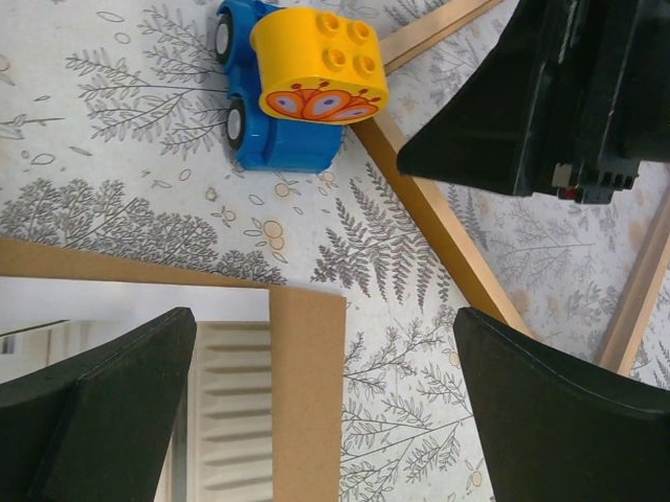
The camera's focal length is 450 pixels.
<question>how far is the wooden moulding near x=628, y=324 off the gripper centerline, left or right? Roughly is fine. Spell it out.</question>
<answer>right: twenty-eight centimetres</answer>
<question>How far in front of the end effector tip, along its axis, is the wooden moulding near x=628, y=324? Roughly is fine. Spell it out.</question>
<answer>fourteen centimetres</answer>
